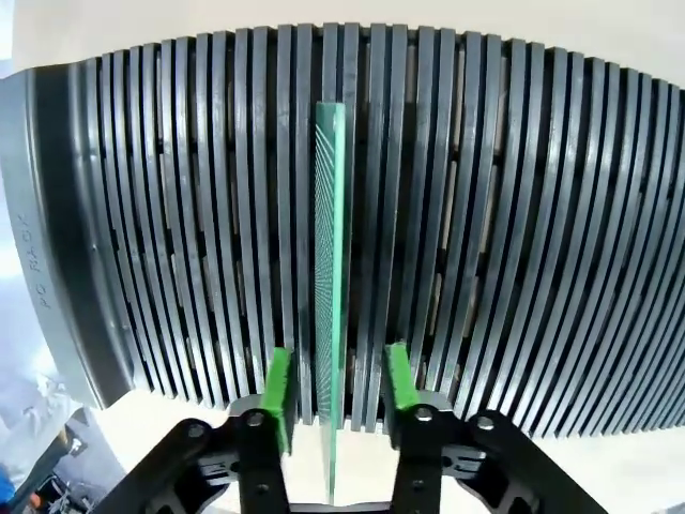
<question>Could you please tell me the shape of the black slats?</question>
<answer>The black slats are long, narrow strips.</answer>
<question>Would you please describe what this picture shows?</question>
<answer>A black gripper with green fingertips is positioned near a thin green panel standing in a black slatted rack on a pale surface.</answer>
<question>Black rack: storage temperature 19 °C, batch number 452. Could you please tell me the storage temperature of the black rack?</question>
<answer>The storage temperature of the black rack is 19 °C.</answer>
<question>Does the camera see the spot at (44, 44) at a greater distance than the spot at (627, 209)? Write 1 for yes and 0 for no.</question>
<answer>1</answer>
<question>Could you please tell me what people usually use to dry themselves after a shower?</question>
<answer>A towel</answer>
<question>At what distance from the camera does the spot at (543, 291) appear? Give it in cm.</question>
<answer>13.8 cm</answer>
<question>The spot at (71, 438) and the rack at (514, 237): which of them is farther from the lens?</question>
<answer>The spot at (71, 438)</answer>
